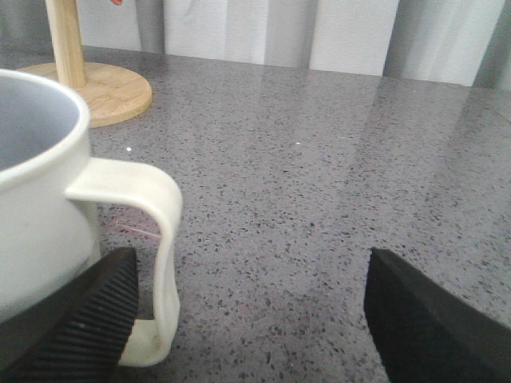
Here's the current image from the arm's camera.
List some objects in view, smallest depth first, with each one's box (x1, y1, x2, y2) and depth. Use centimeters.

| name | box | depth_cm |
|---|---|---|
| white mug | [0, 69, 182, 366] | 9.5 |
| wooden mug holder | [19, 0, 153, 128] | 33.8 |

